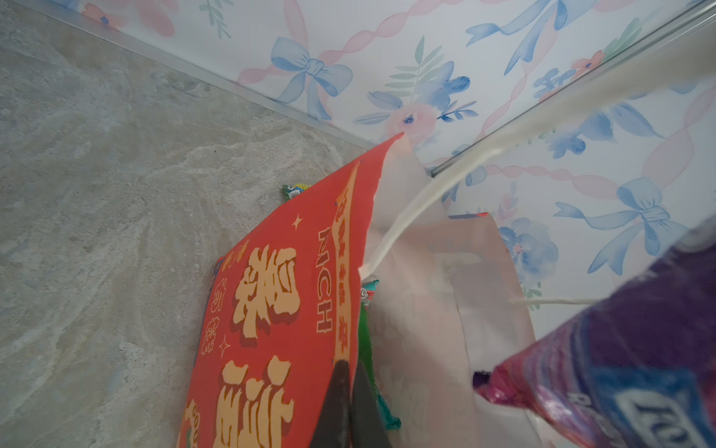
Estimate the camera's range to the spot at pixel (249, 254). (in metres)
Answer:
0.189
Is the spot at pixel (358, 314) nearer to the point the photo was taken from than the spot at pixel (127, 379)? Write 1 for yes and 0 for no.
Answer:
1
Which one is closer up, the spot at pixel (262, 368) or the spot at pixel (319, 171)?
Answer:
spot at pixel (262, 368)
Which is at less depth: the spot at pixel (444, 99) or the spot at pixel (465, 203)?
Answer:
spot at pixel (444, 99)
What's the as-the-crow-flies distance from the spot at pixel (127, 379) to the spot at pixel (319, 171), in metres?
Answer:
0.356
